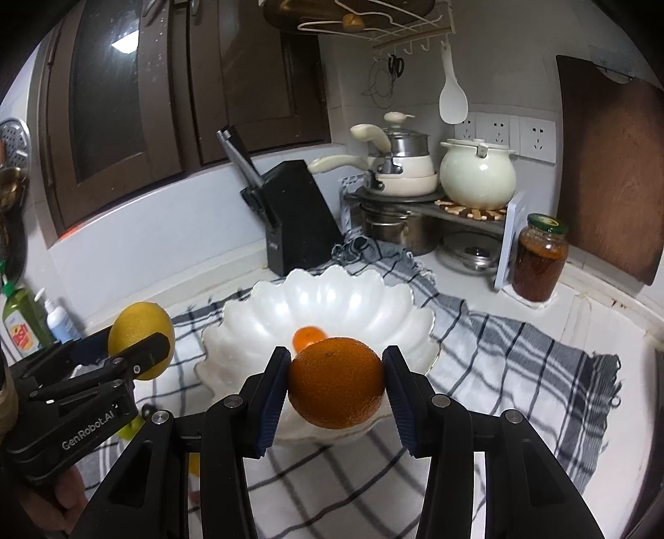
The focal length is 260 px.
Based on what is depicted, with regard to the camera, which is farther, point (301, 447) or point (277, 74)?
point (277, 74)

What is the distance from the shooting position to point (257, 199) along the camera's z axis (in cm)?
43.3

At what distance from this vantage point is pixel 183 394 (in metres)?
0.292

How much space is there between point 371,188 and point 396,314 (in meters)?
0.320

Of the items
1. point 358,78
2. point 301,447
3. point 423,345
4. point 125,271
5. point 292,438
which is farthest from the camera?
point 358,78

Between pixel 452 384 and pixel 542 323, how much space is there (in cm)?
22.0

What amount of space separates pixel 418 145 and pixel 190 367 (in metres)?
0.593

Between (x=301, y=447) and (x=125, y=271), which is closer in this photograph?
(x=301, y=447)

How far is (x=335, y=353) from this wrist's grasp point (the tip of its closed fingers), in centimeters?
2.2

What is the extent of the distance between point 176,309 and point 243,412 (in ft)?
1.670

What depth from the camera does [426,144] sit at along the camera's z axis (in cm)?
47.0

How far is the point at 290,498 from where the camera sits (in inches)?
7.05

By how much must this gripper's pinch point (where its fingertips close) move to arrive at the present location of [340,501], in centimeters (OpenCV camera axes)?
(0.3, 16.4, 4.6)

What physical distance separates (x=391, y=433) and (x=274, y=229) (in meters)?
0.416

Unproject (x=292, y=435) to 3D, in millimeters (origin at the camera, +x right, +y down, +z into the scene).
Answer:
(-37, 129, 190)

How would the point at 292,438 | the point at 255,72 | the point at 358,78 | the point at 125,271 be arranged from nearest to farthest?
the point at 292,438
the point at 125,271
the point at 255,72
the point at 358,78

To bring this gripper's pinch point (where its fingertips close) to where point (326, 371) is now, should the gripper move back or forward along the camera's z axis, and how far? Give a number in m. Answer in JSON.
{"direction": "back", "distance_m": 0.028}

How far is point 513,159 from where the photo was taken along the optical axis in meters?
0.406

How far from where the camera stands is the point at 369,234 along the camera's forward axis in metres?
0.576

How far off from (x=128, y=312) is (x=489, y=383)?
37.4 centimetres

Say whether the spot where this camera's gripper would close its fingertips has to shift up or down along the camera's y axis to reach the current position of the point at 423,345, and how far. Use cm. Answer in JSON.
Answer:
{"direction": "down", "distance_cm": 3.3}

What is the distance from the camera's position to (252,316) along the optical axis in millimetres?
369

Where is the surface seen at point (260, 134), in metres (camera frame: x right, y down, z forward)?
(-0.186, -0.373, 0.535)

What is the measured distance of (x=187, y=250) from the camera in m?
0.489

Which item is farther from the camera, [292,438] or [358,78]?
[358,78]

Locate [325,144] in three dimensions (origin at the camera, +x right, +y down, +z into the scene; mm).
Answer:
(-27, -389, 631)

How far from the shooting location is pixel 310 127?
1.963 ft
